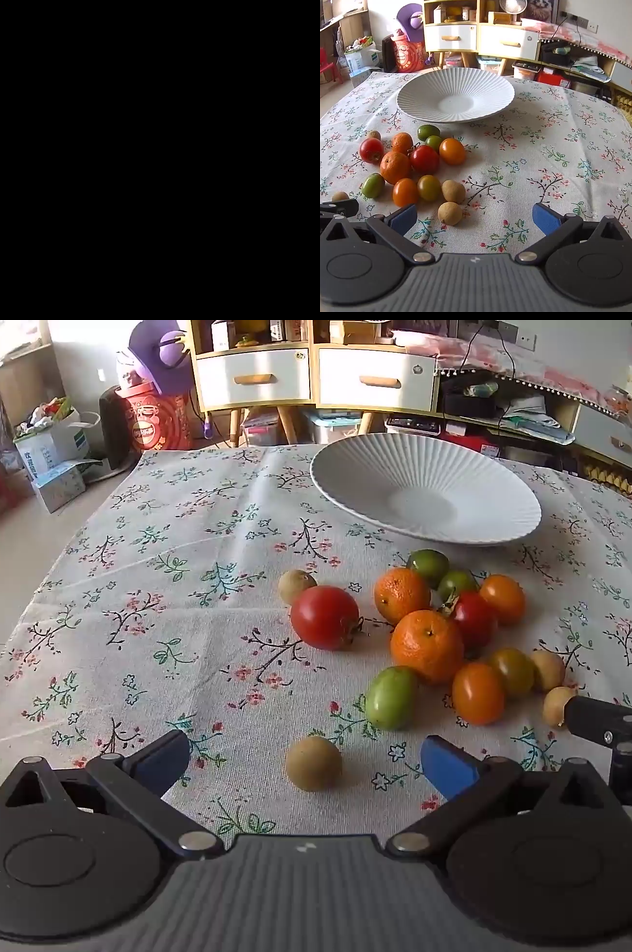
Say the depth of the white ribbed plate at <457, 79>.
35.3 cm
What's the range from the camera to the floral tablecloth at <548, 153>?
24.3 cm
From where the camera stands, is the point at <366, 55> or the point at <586, 122> closer?
The point at <586, 122>
Are the camera and the point at <381, 109> separated by more than 20 cm?
Yes
